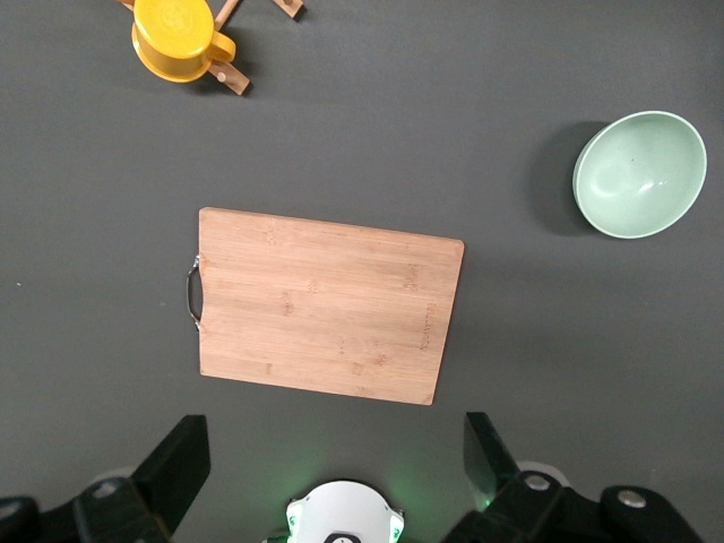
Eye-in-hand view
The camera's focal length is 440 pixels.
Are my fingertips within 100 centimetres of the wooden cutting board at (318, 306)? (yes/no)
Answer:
yes
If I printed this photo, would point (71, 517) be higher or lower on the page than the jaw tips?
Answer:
lower
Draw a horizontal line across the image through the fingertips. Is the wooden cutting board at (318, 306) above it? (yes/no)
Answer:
yes
